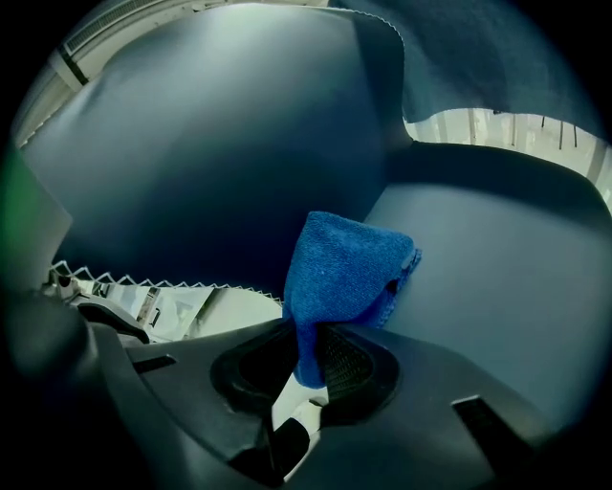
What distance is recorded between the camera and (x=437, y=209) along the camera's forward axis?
0.13 meters

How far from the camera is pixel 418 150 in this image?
195 millimetres

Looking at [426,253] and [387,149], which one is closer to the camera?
[426,253]

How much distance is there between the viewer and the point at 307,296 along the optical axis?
101 mm

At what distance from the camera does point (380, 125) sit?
16.0cm

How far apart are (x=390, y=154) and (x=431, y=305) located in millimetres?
213

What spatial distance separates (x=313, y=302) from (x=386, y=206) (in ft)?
0.52

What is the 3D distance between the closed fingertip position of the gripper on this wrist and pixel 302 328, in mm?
14

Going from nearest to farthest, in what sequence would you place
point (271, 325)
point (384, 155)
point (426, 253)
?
1. point (271, 325)
2. point (426, 253)
3. point (384, 155)

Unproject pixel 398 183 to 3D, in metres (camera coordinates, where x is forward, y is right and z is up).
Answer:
(0.184, 0.134, 0.091)

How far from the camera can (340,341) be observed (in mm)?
77

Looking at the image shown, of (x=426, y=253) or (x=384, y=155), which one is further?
(x=384, y=155)

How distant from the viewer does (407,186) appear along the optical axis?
0.17 m

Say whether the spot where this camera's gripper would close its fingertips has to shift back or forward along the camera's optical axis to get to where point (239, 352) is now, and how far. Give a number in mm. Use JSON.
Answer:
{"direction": "back", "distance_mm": 54}

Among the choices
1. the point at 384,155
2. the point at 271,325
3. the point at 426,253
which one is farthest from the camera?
the point at 384,155

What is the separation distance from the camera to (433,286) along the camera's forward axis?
0.10 m

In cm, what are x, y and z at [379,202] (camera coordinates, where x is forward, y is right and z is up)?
(18.5, 9.9, 5.9)

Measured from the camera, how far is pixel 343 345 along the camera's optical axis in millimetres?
74

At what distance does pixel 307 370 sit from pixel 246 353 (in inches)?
2.95

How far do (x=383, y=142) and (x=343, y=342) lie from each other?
0.25 metres

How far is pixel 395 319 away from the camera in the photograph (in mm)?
119

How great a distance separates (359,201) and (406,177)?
10.0cm

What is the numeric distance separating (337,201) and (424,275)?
11.2 centimetres

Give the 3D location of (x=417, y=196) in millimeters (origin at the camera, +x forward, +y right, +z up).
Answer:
(157, 142, 63)

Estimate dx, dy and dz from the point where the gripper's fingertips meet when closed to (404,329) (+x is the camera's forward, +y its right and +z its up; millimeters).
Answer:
(1, 95, -25)

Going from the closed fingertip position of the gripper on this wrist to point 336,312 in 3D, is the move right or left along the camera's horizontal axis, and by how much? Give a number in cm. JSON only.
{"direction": "right", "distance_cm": 2.7}

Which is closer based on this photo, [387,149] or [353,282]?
[353,282]
